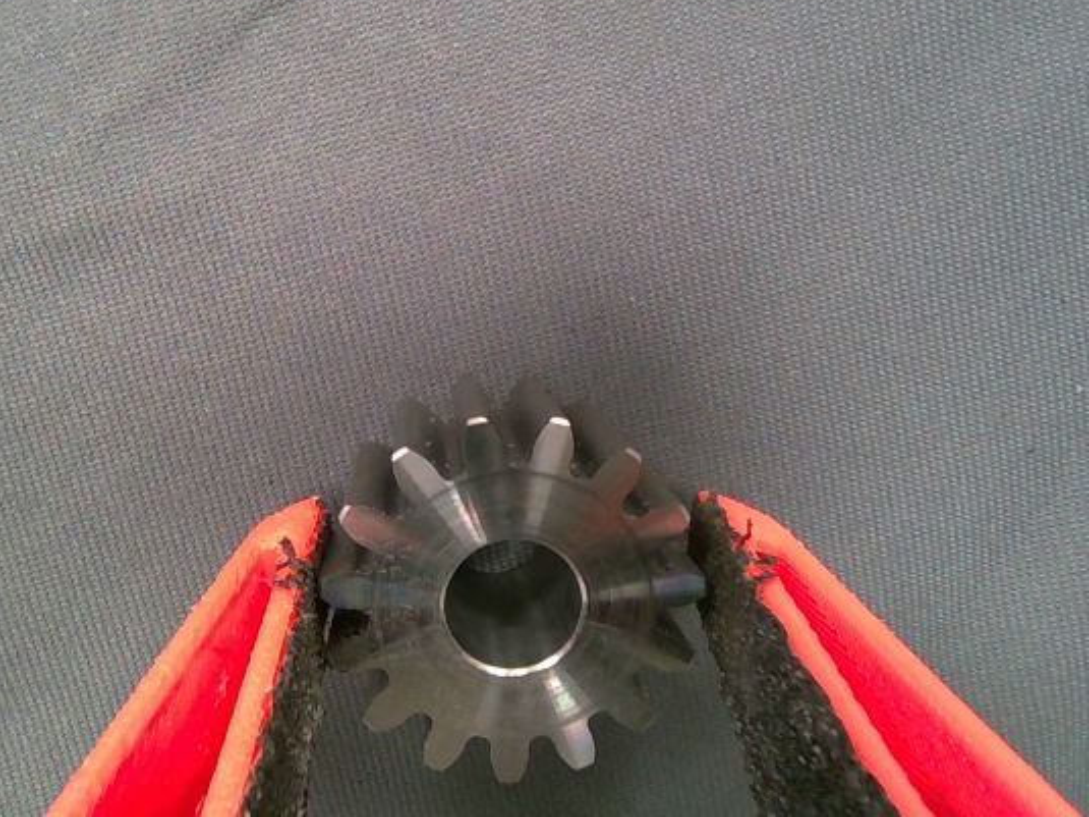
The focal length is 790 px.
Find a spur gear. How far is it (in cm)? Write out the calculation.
Location: (507, 571)
Opposite edges: (352, 485), (649, 676)
Apparent span = sqrt((649 - 352)**2 + (676 - 485)**2) = 353 px
Real span ~ 3.8 cm
Distance = focal length * real span / apparent span = 790 * 3.8 / 353 = 8.5 cm
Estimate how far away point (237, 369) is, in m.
0.106
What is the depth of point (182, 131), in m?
0.103
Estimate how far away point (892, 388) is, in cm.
11.0
